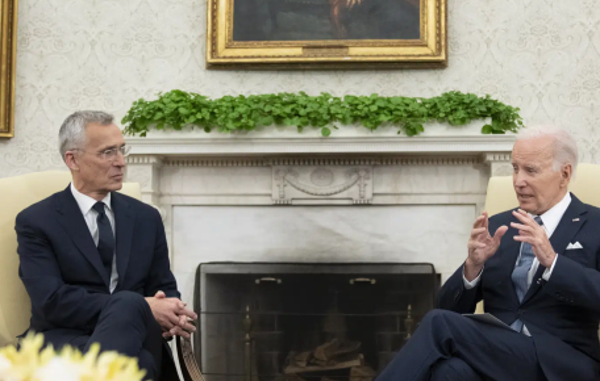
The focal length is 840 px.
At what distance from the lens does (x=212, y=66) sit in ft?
18.4

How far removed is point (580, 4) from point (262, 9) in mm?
2058

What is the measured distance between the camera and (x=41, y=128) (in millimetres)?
5631

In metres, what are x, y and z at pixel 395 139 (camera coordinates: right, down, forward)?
(0.55, -0.29, 4.87)

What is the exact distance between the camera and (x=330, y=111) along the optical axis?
4908 mm

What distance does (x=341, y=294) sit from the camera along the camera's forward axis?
509 cm

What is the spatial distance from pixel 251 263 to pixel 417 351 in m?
2.52

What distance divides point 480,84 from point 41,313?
3383 millimetres

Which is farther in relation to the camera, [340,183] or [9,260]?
[340,183]

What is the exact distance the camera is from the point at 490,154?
486cm

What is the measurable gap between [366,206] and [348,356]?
914mm

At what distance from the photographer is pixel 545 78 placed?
5.40 metres

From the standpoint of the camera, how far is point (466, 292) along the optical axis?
123 inches

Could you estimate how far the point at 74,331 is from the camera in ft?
10.0

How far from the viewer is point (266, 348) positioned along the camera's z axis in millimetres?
5079

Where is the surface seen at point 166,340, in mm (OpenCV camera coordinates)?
(-499, 564, 3169)

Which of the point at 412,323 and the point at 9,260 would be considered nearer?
the point at 9,260

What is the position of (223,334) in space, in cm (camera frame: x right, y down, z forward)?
(-47, 87, 513)

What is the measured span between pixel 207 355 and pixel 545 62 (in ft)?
9.27

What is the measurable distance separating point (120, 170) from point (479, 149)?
7.57 ft

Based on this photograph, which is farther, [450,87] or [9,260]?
[450,87]
